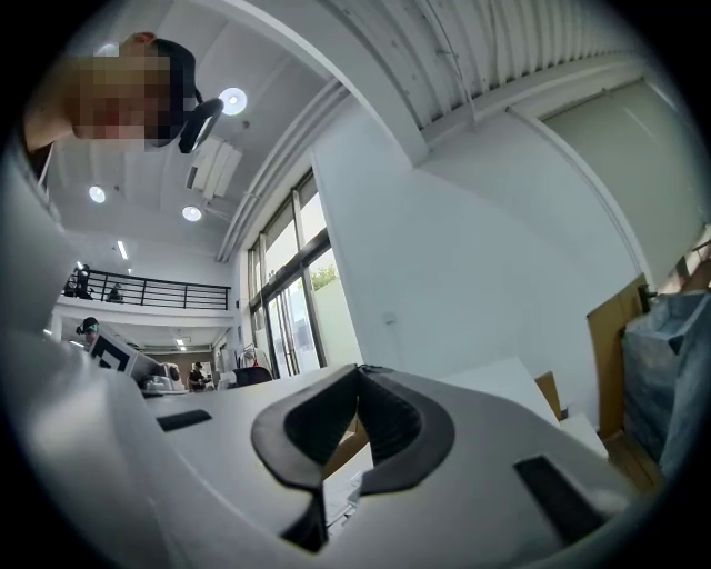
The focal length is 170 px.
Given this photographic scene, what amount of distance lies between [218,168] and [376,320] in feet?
15.78

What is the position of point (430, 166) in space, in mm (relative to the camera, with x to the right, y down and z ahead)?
(670, -1029, 1259)

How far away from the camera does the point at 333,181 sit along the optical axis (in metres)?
2.07

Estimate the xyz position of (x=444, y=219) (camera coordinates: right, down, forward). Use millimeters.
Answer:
(686, -473, 1160)

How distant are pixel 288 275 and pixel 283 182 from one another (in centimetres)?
217.1

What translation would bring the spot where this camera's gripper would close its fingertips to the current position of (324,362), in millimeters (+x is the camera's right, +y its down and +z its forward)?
(-420, 1089, 2080)

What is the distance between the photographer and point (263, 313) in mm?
3442

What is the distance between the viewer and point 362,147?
1.82 m

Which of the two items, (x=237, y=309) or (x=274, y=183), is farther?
(x=237, y=309)

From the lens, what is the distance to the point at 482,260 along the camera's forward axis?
0.97m

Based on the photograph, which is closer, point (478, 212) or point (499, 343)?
point (499, 343)

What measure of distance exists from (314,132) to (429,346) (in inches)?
155.98

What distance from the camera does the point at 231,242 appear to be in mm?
4553

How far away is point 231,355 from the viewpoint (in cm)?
413.0

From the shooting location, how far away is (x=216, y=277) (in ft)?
15.63

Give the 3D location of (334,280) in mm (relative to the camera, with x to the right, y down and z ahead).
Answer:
(-280, -6, 2264)

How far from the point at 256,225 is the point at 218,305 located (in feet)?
9.56

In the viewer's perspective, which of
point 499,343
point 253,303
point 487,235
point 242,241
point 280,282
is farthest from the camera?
point 242,241

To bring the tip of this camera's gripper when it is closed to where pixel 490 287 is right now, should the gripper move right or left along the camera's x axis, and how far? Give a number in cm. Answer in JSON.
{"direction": "right", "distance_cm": 88.8}

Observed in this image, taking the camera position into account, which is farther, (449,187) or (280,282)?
(280,282)

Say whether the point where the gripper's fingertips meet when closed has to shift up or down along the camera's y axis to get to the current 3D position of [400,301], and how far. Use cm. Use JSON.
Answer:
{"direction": "down", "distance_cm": 11.4}

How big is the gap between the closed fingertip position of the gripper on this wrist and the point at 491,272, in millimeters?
1224

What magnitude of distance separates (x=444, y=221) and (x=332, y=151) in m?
2.15

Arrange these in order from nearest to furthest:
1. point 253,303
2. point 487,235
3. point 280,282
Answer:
point 487,235
point 280,282
point 253,303

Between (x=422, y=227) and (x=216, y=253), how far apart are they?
6.44 metres

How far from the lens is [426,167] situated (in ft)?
4.21

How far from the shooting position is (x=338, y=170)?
6.733 ft
